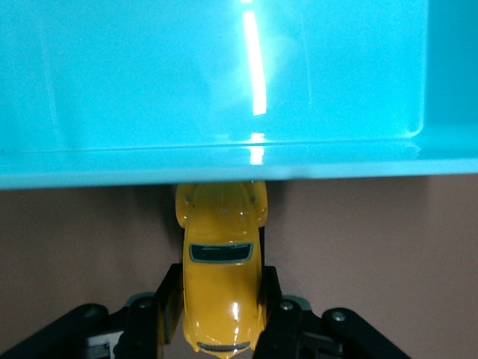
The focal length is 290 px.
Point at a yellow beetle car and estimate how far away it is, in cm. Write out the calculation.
Location: (222, 283)
Endpoints: (183, 272), (262, 269)
Size in pixels = √((262 − 183)² + (272 − 269)²) = 79 px
Real size ≈ 3.8 cm
Depth = focal length × real size / size in pixels = 290 × 3.8 / 79 = 13.9 cm
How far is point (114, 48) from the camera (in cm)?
16.8
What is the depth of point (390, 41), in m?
0.17
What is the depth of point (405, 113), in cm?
18.1
